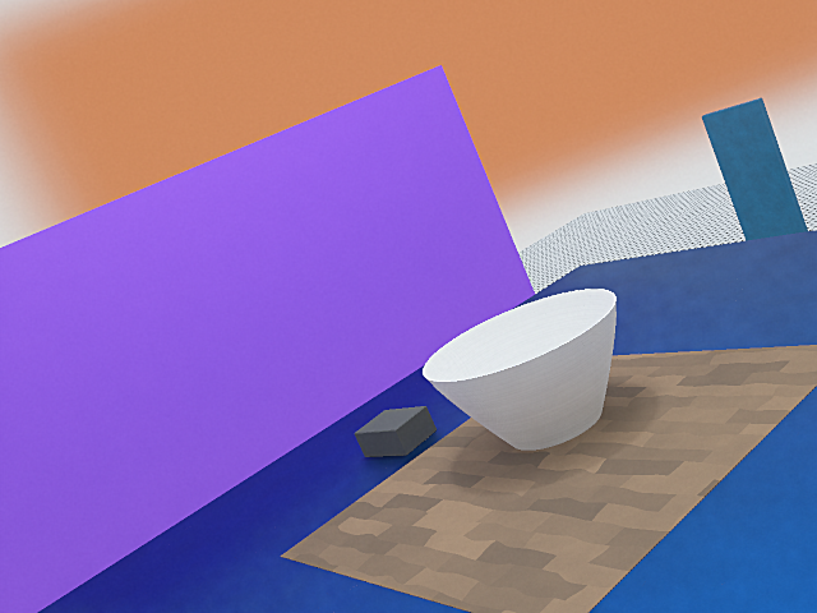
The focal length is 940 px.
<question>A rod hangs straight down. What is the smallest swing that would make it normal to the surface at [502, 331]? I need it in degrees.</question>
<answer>68°</answer>
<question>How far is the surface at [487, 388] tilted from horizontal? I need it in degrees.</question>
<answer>68°</answer>
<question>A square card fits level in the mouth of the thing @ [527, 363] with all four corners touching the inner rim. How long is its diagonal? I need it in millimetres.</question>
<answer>177 millimetres</answer>
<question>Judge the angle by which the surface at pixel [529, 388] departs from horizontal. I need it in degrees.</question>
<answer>65°</answer>
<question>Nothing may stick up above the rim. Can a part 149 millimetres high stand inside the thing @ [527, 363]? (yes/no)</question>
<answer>No</answer>
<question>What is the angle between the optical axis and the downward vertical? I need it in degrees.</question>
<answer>79°</answer>
